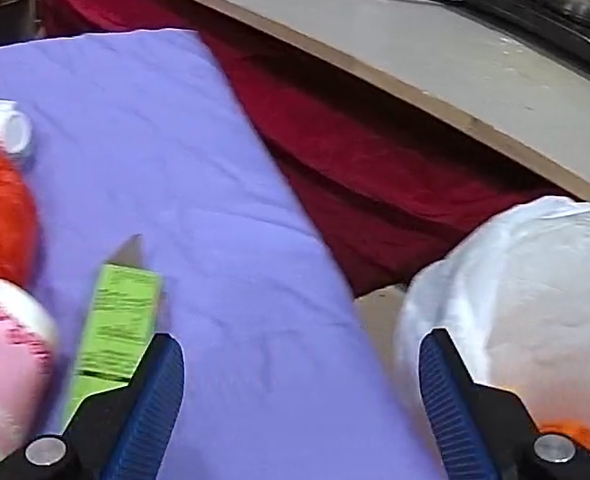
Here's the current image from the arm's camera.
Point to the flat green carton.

<117, 334>

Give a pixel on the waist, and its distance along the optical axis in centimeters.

I can't see the waist here.

